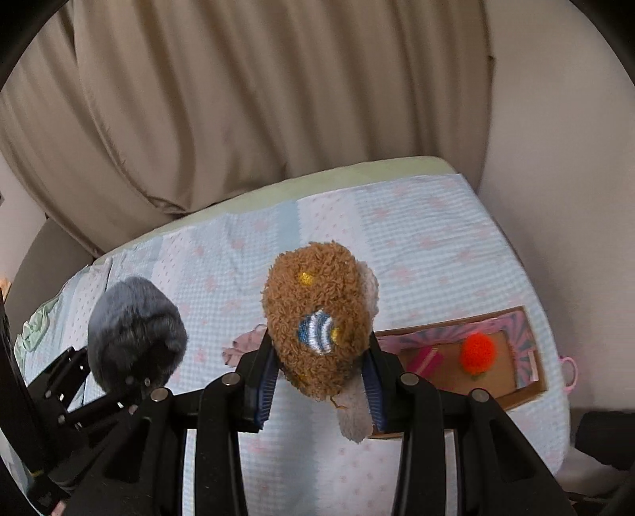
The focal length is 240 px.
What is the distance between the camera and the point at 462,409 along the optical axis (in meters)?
0.061

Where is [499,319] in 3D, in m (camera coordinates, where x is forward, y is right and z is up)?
(0.342, 0.323, -0.086)

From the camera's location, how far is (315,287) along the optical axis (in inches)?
3.77

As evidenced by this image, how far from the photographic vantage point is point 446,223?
1.871 ft

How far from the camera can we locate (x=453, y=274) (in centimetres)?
49.0

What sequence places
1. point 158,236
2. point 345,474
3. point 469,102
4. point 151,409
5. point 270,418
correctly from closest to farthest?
1. point 151,409
2. point 345,474
3. point 270,418
4. point 469,102
5. point 158,236

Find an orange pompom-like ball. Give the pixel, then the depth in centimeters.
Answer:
[477,353], 33.7 centimeters

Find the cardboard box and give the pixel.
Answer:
[528, 391]

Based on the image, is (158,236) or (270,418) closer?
(270,418)

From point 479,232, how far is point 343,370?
0.611 meters

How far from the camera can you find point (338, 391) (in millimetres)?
105

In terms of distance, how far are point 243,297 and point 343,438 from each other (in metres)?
0.404

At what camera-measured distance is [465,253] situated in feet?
1.668

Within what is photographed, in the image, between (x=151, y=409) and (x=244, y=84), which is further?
(x=244, y=84)

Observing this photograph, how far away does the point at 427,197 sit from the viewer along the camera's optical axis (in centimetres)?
63.4

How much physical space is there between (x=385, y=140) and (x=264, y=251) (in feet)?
1.912

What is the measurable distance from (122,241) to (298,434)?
134.5 centimetres

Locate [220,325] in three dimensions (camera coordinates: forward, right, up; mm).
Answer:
(564, -243, -134)

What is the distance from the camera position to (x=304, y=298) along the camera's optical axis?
9.6cm
